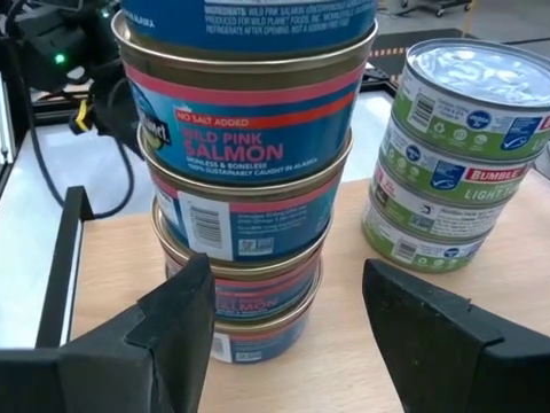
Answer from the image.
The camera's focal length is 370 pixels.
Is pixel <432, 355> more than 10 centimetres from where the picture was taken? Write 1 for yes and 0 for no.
0
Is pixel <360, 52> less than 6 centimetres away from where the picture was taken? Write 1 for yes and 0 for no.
0
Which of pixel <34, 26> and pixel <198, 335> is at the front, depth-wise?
Pixel <198, 335>.
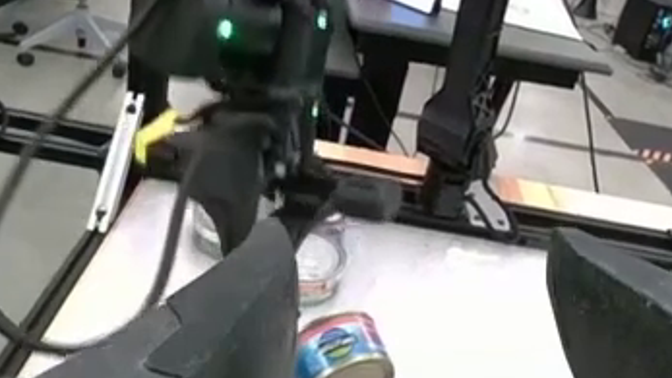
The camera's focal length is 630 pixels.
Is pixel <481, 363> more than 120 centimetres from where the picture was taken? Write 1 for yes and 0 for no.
0
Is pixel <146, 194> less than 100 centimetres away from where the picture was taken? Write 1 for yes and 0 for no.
1
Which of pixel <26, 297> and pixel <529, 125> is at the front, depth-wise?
Pixel <26, 297>.
